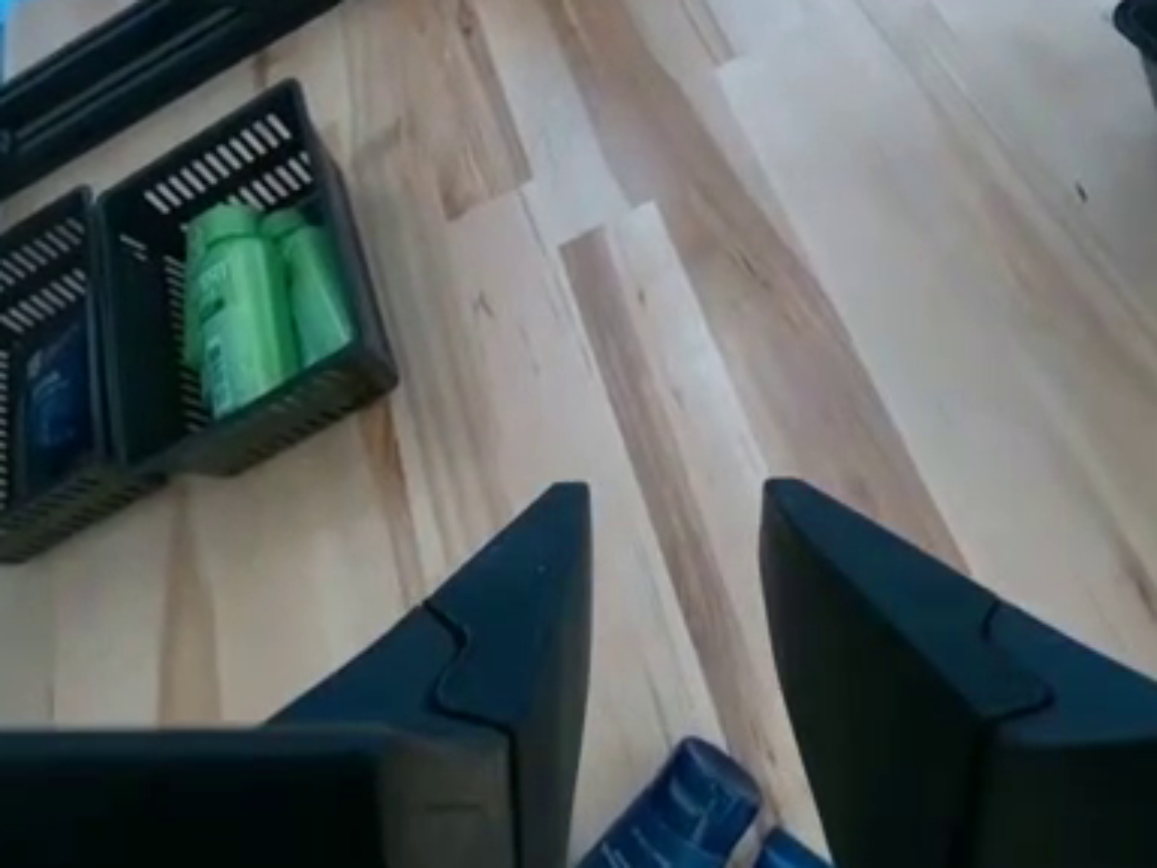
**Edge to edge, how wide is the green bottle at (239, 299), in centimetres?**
3.7 centimetres

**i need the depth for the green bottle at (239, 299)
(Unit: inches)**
15.4 inches

